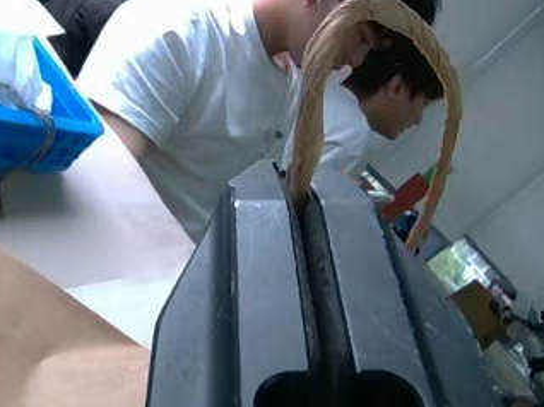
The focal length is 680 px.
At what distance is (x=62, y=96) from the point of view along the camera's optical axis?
1.879ft

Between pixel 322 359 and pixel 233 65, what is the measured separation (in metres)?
0.95

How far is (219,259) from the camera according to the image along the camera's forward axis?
7.4 centimetres

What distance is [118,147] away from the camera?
759mm

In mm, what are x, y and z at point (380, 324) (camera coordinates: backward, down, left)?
(-67, 11, -10)

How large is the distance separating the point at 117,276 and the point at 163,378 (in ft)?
1.62

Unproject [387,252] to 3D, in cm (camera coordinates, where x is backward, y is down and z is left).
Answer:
(-7.6, 0.5, -1.3)

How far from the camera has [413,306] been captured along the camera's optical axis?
70 millimetres

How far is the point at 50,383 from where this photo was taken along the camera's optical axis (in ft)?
0.80

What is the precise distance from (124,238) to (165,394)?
0.55 meters

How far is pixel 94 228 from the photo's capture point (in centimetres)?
56.5

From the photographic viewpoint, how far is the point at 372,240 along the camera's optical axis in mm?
77

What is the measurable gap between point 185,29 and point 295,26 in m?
0.16

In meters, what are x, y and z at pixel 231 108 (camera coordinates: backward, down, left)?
(-1.009, -0.144, 0.060)

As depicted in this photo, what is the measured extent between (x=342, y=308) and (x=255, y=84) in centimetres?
98.7

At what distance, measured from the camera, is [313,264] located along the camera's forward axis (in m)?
0.08

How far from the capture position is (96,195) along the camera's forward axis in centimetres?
61.1
